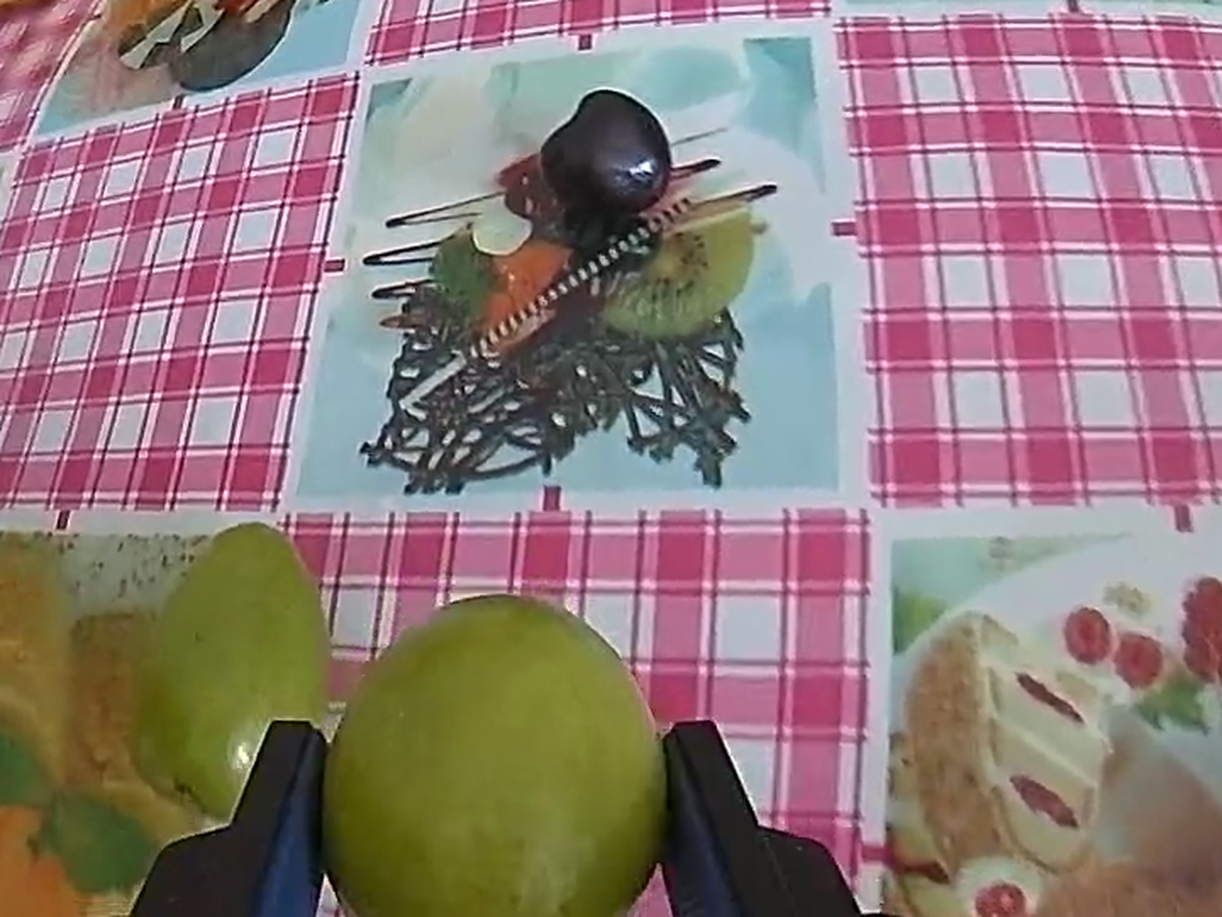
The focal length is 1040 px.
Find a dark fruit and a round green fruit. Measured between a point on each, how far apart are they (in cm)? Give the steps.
Dark fruit: pixel (604, 163), depth: about 21.1 cm
Round green fruit: pixel (490, 768), depth: about 9.6 cm
Gap in the image plane: about 9.8 cm
Depth gap = 21.1 - 9.6 = 11.5 cm
Total distance = sqrt(gap in the image plane^2 + depth gap^2) = sqrt(9.8^2 + 11.5^2) = 15.1 cm
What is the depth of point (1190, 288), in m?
0.177
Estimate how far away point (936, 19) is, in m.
0.218
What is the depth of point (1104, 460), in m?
0.172
